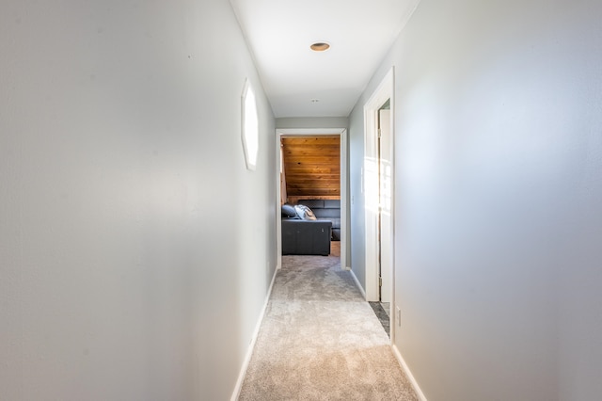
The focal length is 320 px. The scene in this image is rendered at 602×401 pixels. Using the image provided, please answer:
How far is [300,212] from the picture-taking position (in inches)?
264

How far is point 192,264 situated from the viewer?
118cm

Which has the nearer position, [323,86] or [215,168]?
[215,168]

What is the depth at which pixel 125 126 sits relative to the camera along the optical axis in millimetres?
741

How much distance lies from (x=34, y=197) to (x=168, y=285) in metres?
0.55

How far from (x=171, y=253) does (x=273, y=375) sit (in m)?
1.49

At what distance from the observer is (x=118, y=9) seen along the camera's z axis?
0.71 metres

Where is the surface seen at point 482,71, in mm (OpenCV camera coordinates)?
(672, -480, 1203)

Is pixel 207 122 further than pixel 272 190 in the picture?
No

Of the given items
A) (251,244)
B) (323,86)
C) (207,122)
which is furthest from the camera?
(323,86)

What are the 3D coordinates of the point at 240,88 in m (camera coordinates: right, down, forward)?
(-0.39, -0.71, 2.06)

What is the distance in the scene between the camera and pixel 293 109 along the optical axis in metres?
4.23

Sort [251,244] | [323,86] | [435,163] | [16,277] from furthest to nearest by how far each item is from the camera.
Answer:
[323,86] → [251,244] → [435,163] → [16,277]

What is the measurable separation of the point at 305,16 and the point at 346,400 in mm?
2265

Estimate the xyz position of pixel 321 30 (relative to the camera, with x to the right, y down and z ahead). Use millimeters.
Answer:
(133, -1115, 2129)

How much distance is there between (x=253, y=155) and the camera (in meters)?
2.56

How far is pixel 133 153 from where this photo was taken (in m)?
0.78

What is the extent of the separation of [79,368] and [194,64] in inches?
40.3

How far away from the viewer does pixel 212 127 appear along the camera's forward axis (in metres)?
1.44

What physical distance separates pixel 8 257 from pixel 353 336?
2.58m

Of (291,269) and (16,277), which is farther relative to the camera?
(291,269)

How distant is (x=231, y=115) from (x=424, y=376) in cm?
181

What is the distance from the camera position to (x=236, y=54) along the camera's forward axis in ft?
6.45
